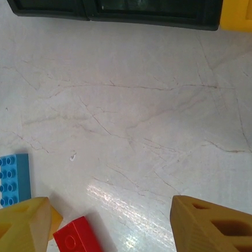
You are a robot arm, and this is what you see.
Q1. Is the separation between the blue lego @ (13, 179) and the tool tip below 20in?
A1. Yes.

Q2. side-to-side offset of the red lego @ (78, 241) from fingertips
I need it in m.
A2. 0.028m to the left.

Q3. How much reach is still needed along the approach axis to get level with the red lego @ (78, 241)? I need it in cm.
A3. 7.6cm.

